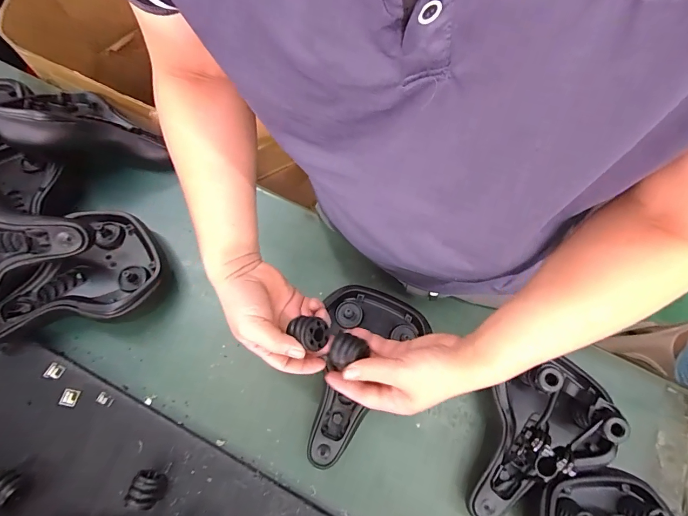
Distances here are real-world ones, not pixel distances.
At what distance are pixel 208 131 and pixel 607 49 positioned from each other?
1.116ft

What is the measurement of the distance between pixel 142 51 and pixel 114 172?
2.561 feet

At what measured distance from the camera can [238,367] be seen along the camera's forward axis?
1.937 ft

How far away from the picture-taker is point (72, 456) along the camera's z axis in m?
0.527

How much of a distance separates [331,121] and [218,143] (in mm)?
184

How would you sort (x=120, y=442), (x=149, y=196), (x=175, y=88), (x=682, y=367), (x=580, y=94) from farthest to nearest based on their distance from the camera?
(x=682, y=367) → (x=149, y=196) → (x=120, y=442) → (x=175, y=88) → (x=580, y=94)

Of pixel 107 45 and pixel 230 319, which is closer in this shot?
pixel 230 319

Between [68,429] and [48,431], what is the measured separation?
0.083 ft

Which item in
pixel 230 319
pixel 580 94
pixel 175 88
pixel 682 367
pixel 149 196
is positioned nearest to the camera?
pixel 580 94

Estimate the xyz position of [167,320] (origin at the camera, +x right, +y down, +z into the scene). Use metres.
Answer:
(-0.285, 0.100, 0.618)

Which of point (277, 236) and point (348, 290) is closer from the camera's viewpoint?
point (348, 290)

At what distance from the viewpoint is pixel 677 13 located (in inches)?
4.93

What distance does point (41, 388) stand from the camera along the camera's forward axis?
0.557m

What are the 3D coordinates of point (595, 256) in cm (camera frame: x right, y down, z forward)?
(21.5, -0.2, 30.1)

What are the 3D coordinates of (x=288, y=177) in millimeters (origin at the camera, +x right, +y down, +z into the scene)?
(-134, -200, 911)

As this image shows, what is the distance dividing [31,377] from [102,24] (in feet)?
2.869

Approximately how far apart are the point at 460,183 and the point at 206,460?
51.3 centimetres

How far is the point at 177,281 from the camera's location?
0.631 meters

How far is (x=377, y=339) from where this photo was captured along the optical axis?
1.425ft

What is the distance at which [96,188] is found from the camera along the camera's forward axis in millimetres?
654

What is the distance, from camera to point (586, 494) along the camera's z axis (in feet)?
1.608

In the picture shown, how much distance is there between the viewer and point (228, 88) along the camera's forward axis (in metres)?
0.381

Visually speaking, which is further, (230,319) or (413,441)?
(413,441)
